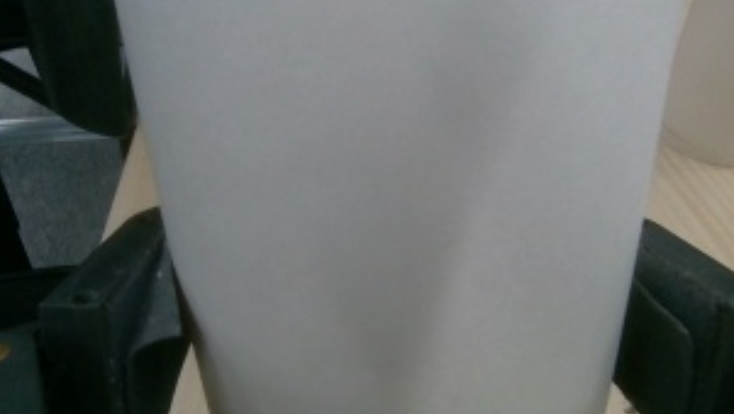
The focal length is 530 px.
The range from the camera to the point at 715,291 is 0.070 m.
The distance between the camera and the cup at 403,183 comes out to 0.052 m.
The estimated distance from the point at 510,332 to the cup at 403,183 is 0.023 m.
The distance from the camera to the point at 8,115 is 1.331 m.
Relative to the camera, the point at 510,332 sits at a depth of 0.062 m.
